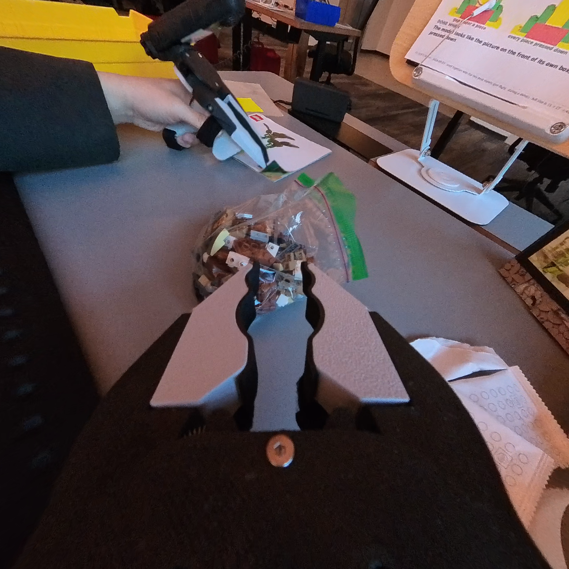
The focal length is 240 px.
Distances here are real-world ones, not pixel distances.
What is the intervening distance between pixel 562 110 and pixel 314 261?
1.164 ft

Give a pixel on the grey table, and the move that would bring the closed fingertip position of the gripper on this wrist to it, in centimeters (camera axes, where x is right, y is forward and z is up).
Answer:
(123, 240), offset (-16.6, 9.5, 3.3)

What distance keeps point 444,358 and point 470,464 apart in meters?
0.202

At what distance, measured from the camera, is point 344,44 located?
2.490 meters

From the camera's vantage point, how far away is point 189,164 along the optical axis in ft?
1.168

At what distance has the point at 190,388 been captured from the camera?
6.7 cm

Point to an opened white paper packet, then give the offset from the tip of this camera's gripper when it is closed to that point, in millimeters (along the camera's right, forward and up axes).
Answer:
[498,412], offset (170, 34, -114)

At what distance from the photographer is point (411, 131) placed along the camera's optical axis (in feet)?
9.547

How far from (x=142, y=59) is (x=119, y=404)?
0.504 meters

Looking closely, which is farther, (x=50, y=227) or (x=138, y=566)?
(x=50, y=227)

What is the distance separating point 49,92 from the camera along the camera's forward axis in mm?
247

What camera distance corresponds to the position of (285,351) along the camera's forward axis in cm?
20.5

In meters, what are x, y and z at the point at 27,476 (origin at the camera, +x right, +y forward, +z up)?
(-0.129, 0.120, -0.096)

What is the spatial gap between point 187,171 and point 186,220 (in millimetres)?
109

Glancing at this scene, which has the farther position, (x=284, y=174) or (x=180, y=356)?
(x=284, y=174)

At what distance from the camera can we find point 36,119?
0.246 m

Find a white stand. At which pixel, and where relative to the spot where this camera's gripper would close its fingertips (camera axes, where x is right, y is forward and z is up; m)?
[443,181], offset (0.295, 0.288, 0.177)

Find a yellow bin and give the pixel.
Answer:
(77, 30)

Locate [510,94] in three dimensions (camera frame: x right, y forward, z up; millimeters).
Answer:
(279, 295, 236)

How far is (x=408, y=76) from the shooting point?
0.367 m

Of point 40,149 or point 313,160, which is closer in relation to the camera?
point 40,149
